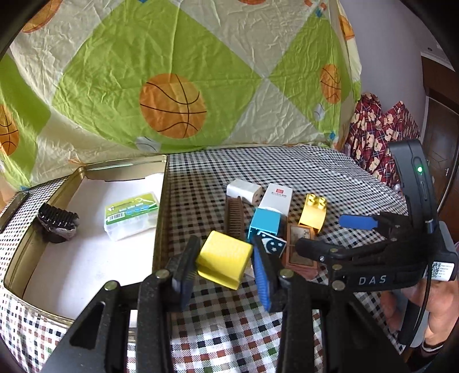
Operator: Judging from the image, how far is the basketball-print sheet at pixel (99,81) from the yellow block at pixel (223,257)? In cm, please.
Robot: 40.8
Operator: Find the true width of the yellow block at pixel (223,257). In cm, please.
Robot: 2.8
